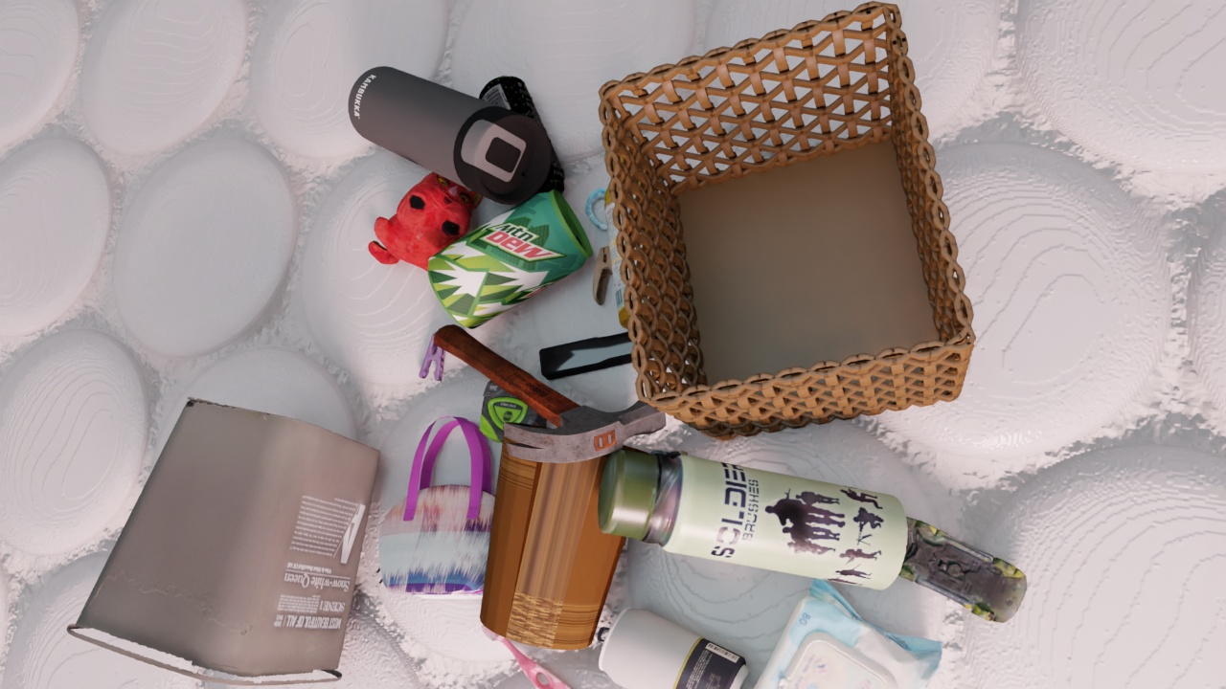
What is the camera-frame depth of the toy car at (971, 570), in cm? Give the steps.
Opposite edges: (906, 547), (1021, 602)
True size across the line of sight ≈ 10.1 cm
Apparent size = sqrt((1021 - 906)^2 + (602 - 547)^2) = 127 px
Focal length ≈ 880 px
Depth = focal length * true size / apparent size = 880 * 10.1 / 127 = 70.0 cm
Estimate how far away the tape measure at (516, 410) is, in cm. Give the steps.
Opposite edges: (484, 388), (546, 426)
True size across the line of sight ≈ 6.9 cm
Apparent size = sqrt((546 - 484)^2 + (426 - 388)^2) = 73 px
Depth = focal length * true size / apparent size = 880 * 6.9 / 73 = 83.2 cm
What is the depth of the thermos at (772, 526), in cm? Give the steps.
Opposite edges: (599, 489), (906, 546)
True size across the line of sight ≈ 24.4 cm
Apparent size = sqrt((906 - 599)^2 + (546 - 489)^2) = 312 px
Depth = focal length * true size / apparent size = 880 * 24.4 / 312 = 68.8 cm
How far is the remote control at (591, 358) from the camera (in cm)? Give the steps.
Opposite edges: (539, 365), (631, 346)
True size across the line of sight ≈ 8.8 cm
Apparent size = sqrt((631 - 539)^2 + (365 - 346)^2) = 94 px
Depth = focal length * true size / apparent size = 880 * 8.8 / 94 = 82.4 cm
